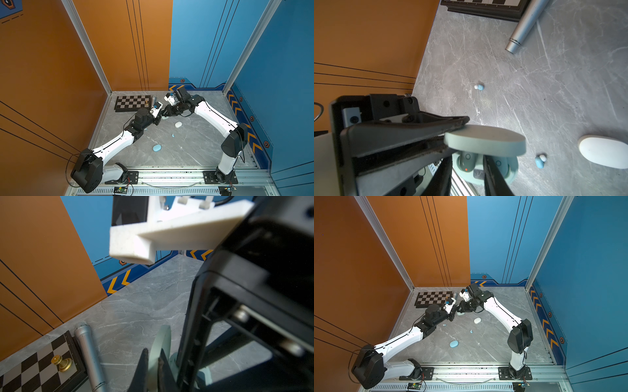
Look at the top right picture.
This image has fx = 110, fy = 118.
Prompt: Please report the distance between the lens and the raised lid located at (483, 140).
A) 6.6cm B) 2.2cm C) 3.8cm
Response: A

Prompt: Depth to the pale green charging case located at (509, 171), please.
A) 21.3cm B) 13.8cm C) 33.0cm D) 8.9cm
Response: D

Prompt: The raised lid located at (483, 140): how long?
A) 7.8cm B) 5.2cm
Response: B

